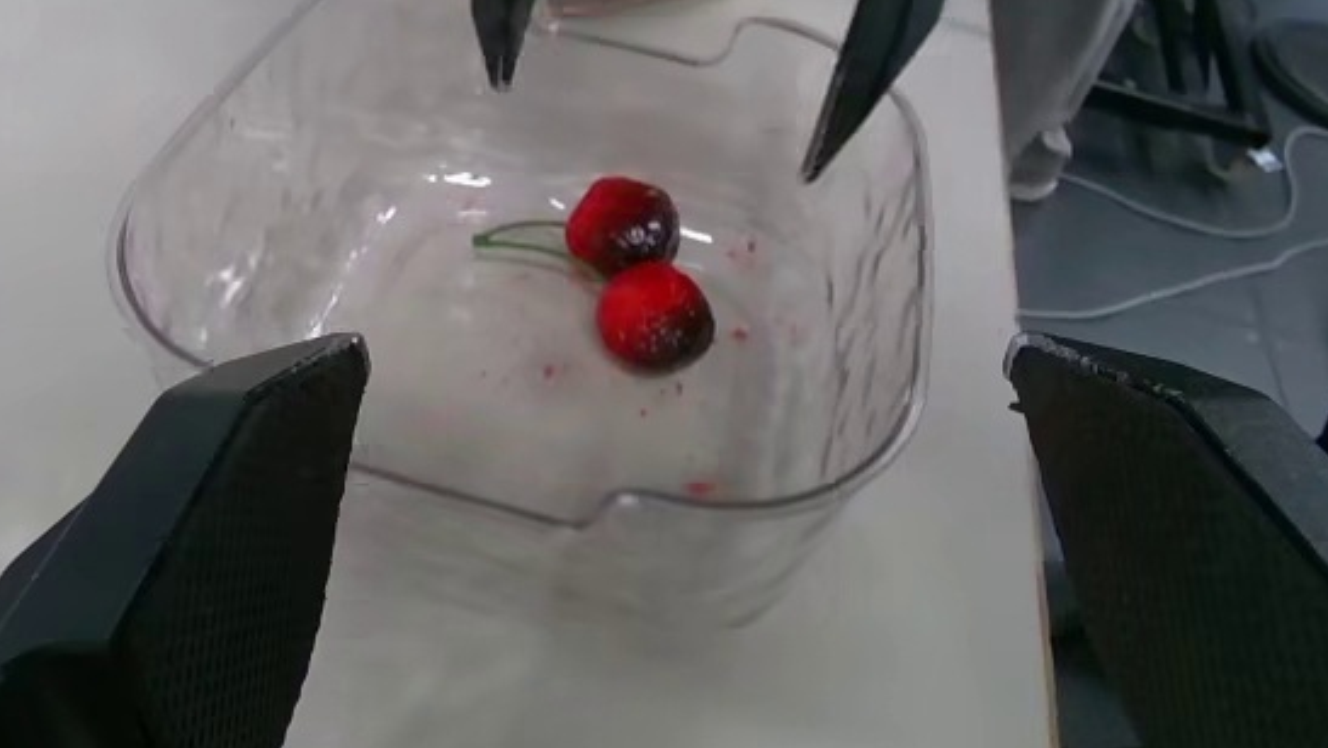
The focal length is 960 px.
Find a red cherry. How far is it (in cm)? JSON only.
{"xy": [654, 312], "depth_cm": 25.3}
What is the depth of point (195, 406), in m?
0.074
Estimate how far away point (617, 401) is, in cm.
25.7
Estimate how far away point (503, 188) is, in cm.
30.6
